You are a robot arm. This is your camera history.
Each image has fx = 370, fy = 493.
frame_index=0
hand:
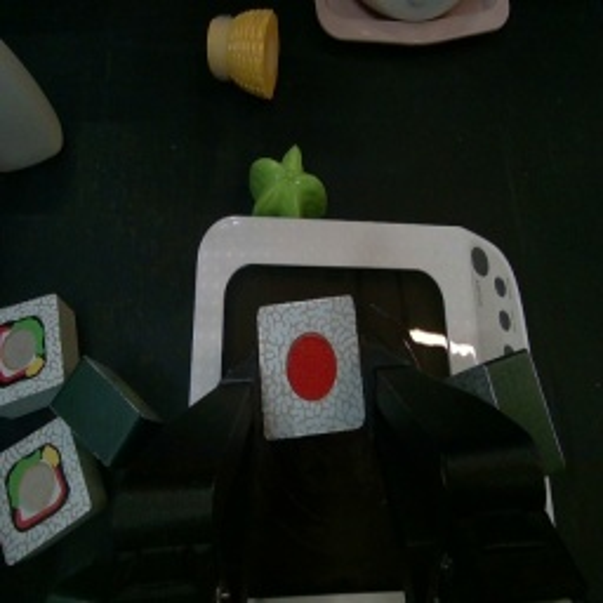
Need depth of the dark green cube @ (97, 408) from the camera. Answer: approx. 16.4 centimetres
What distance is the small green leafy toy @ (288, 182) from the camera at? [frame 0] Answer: approx. 20.4 centimetres
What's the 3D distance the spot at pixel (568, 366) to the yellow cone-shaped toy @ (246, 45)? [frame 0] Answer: approx. 24.3 centimetres
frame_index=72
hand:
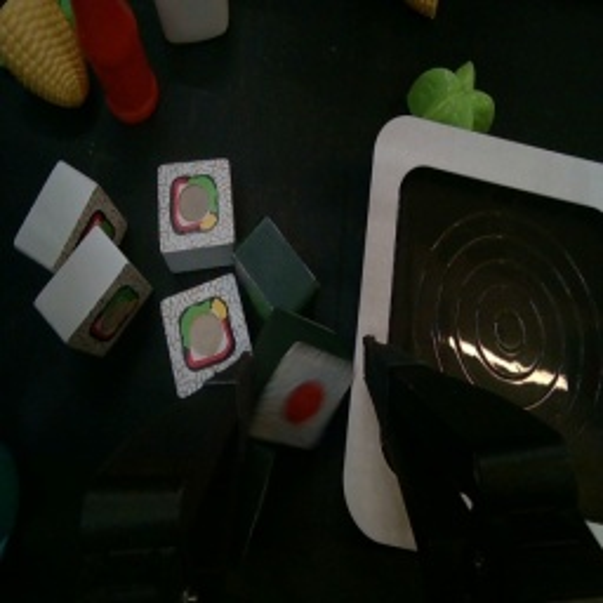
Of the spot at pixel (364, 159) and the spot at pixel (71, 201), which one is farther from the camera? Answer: the spot at pixel (364, 159)
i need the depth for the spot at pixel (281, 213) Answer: approx. 21.2 centimetres
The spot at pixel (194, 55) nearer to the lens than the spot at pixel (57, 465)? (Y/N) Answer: N
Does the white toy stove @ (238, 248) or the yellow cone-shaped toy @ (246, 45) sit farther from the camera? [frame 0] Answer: the yellow cone-shaped toy
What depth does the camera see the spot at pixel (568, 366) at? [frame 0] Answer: approx. 22.0 centimetres
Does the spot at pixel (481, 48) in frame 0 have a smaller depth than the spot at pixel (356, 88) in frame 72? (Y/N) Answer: N
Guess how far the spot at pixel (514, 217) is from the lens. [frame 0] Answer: approx. 24.1 centimetres
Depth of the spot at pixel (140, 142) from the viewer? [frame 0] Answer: approx. 23.7 centimetres
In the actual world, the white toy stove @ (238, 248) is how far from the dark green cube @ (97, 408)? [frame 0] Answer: approx. 8.5 centimetres
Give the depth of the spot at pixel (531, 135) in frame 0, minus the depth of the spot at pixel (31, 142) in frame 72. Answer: 4.4 centimetres
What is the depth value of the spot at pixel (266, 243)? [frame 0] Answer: approx. 19.0 centimetres
